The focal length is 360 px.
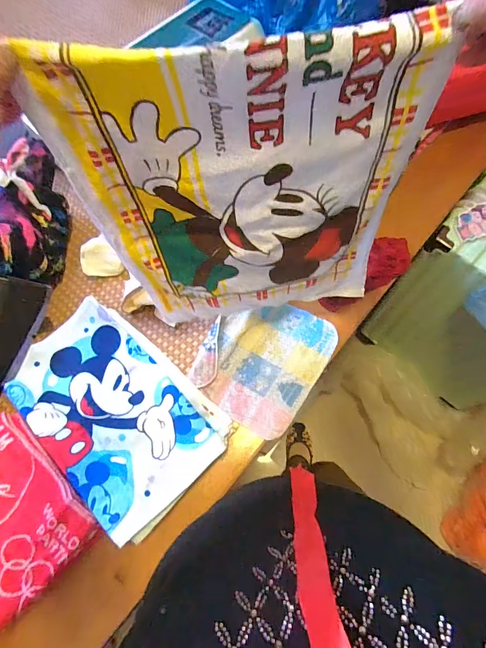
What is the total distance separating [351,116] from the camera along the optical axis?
0.307 metres

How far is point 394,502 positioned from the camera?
116.6 centimetres

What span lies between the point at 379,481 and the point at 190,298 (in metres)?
1.029

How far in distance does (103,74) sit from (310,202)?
0.220 meters

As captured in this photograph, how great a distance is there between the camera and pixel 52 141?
0.957 ft

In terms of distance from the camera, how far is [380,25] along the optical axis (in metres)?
0.250

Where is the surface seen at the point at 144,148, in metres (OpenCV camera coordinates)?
(-0.088, -0.157, 0.319)

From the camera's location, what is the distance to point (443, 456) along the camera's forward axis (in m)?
1.176

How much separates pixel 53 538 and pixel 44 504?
47 mm

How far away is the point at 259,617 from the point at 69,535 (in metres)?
0.406

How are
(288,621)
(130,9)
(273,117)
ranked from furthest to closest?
(130,9)
(273,117)
(288,621)

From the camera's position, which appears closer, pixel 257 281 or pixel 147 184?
pixel 147 184

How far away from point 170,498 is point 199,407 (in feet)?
0.451

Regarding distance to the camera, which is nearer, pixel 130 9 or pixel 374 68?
pixel 374 68

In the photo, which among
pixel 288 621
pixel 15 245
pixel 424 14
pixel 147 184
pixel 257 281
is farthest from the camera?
pixel 15 245

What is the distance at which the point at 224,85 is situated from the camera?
0.900 feet

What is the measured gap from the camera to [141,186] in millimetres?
353

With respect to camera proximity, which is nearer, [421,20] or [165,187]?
[421,20]

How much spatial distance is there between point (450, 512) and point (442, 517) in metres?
0.033

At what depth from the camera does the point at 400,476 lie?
46.06 inches

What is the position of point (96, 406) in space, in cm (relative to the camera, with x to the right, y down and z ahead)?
(-23.6, 13.3, 57.6)

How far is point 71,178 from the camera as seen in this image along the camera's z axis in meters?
0.325

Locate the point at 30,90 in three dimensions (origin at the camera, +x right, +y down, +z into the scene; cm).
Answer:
(-15.5, -17.0, 26.0)
